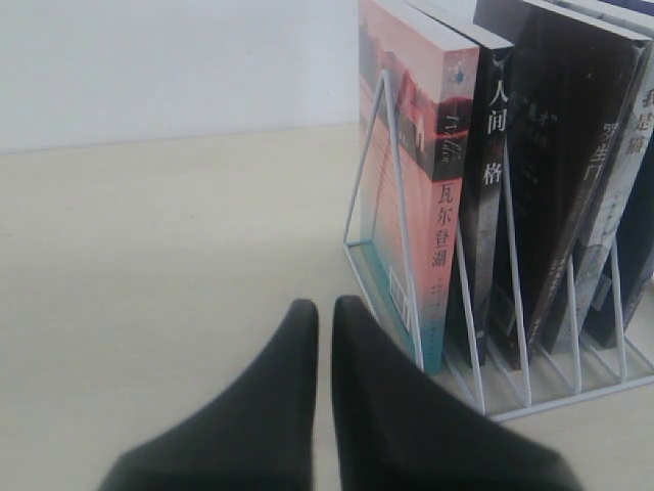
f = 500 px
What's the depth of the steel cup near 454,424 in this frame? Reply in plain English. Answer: I'd need a view that shows the steel cup, and this one doesn't.
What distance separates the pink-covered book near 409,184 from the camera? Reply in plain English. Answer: From the lens, the pink-covered book near 409,184 is about 12.0 inches away.
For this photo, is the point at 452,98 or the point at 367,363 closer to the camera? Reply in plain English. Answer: Of the point at 367,363 and the point at 452,98, the one nearer the lens is the point at 367,363.
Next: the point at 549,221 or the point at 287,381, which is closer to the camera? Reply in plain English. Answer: In the comparison between the point at 549,221 and the point at 287,381, the closer to the camera is the point at 287,381.
